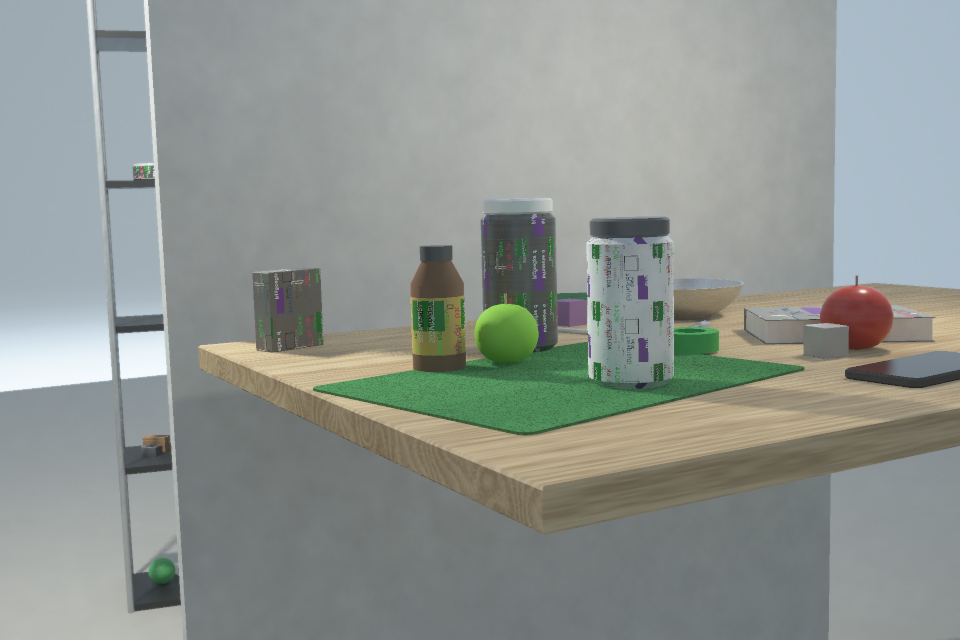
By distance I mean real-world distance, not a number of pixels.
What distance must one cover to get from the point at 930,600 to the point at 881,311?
4.553 ft

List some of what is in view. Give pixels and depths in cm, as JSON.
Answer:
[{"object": "bottle", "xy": [437, 312], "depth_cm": 95.9}]

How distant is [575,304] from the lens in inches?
50.47

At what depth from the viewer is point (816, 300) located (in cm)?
150.1

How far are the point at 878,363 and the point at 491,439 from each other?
1.298 feet

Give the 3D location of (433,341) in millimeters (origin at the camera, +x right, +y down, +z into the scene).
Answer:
(-42, 19, 962)

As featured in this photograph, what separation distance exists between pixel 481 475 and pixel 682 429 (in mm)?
155

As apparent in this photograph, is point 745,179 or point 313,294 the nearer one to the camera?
point 313,294

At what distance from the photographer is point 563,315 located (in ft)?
4.21

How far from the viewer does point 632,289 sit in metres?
0.84

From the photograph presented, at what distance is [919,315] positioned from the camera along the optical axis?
43.21 inches

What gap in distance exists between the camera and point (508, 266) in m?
1.05

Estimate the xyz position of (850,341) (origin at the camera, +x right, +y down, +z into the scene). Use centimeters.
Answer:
(35.6, 2.1, 102.5)

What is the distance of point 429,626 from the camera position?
149.7 centimetres

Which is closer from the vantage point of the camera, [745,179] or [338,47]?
[338,47]

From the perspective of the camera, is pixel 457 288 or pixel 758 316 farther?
pixel 758 316

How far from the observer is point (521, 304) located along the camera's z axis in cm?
105.5

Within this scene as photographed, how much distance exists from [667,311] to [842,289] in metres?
0.27
